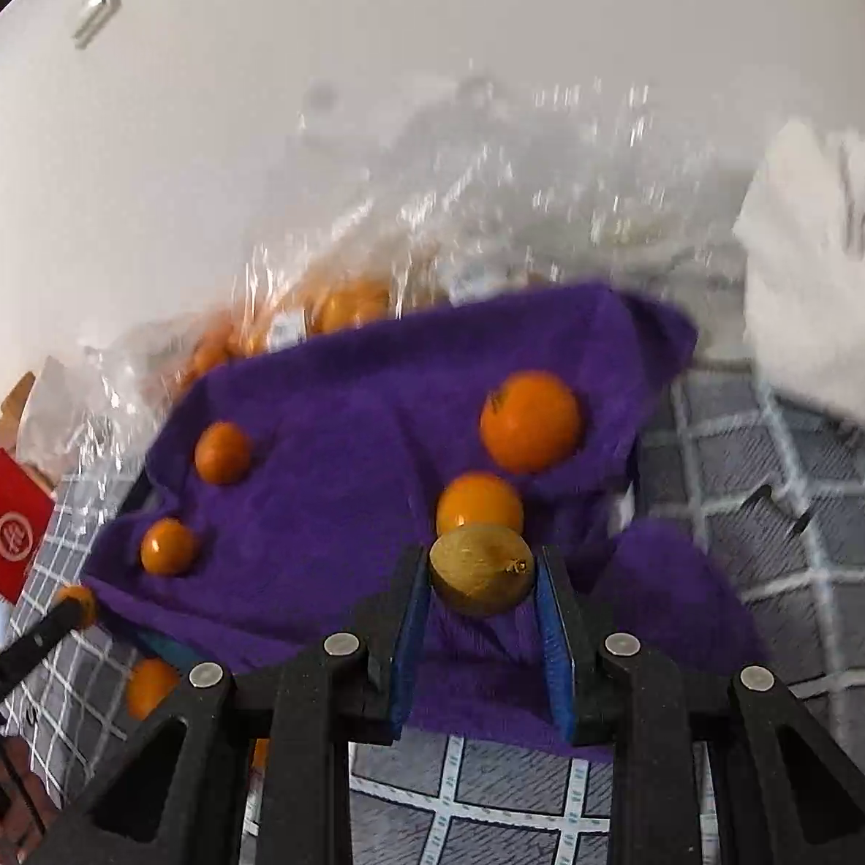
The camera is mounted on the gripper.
Q1. is the glossy orange fruit at (531, 420) thinner than 0.022 m across
Options: Yes | No
A1. No

Q2. How far back from the lens is the white cloth?
Options: 0.016 m | 0.126 m | 0.032 m | 0.064 m
A2. 0.126 m

